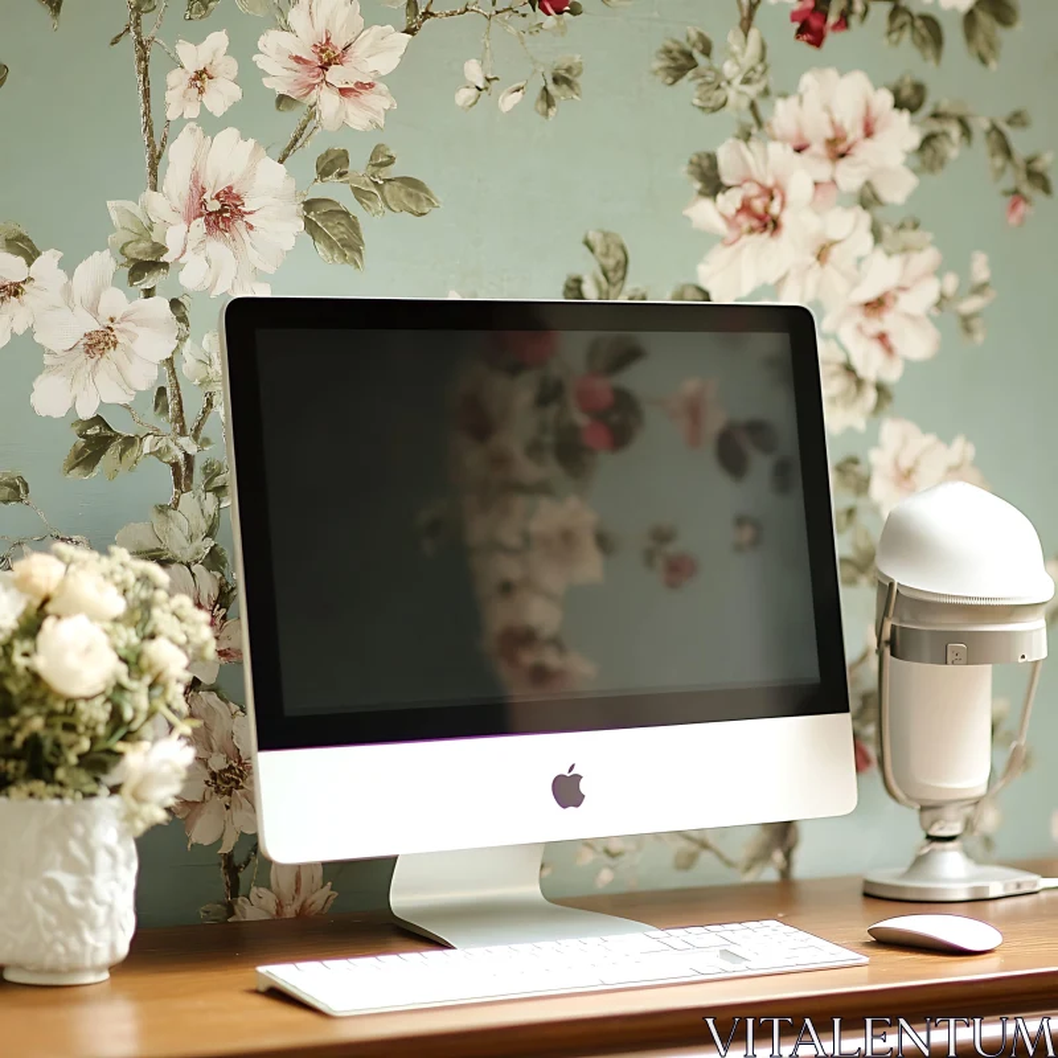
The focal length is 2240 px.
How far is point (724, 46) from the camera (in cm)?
203.6
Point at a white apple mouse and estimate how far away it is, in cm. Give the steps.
Position in the image: (938, 934)
Opposite edges: (868, 929), (1001, 938)
Span in the image = sqrt((1001 - 868)^2 + (938 - 929)^2) = 133 px
Physical span ≈ 9.7 cm
Distance = focal length * physical span / span in the image = 2240 * 9.7 / 133 = 163.4 cm
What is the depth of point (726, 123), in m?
2.035
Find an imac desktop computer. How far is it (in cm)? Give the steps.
Position in the image: (529, 589)
Opposite edges: (233, 499), (841, 679)
Span in the image = sqrt((841 - 233)^2 + (679 - 499)^2) = 634 px
Physical span ≈ 49.1 cm
Distance = focal length * physical span / span in the image = 2240 * 49.1 / 634 = 173.5 cm
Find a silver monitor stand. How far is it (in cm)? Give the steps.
Position in the image: (489, 901)
Opposite edges: (392, 882), (653, 927)
Span in the image = sqrt((653 - 392)^2 + (927 - 882)^2) = 265 px
Physical span ≈ 21.0 cm
Distance = focal length * physical span / span in the image = 2240 * 21.0 / 265 = 177.5 cm
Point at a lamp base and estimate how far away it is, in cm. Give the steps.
Position in the image: (948, 878)
Opposite edges: (864, 878), (1038, 878)
Span in the image = 1038 - 864 = 174 px
Physical span ≈ 14.5 cm
Distance = focal length * physical span / span in the image = 2240 * 14.5 / 174 = 186.7 cm
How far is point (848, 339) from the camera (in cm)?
206.2
